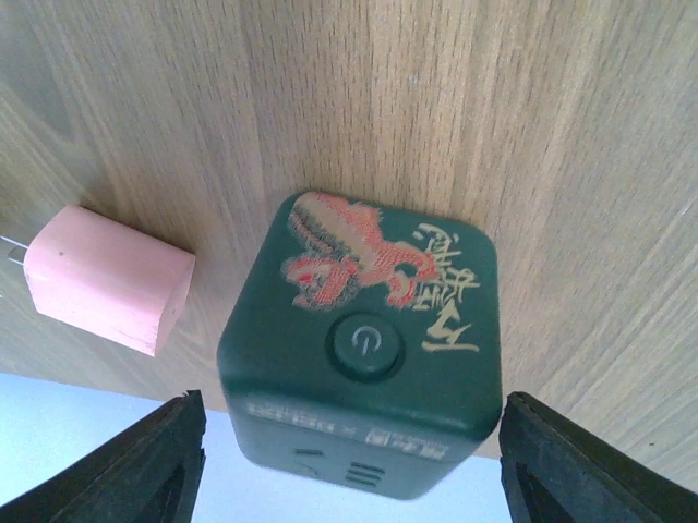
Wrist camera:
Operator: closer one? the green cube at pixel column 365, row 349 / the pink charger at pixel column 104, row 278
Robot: The green cube.
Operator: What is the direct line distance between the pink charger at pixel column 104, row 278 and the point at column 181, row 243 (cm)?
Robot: Approximately 2.6 centimeters.
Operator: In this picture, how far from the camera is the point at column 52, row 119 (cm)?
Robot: Approximately 11.4 centimeters.
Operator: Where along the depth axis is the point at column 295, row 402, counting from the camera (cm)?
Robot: Approximately 7.8 centimeters.
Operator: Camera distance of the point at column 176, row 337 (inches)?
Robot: Approximately 7.8 inches.
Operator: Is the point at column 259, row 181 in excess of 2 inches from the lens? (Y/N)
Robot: Y.
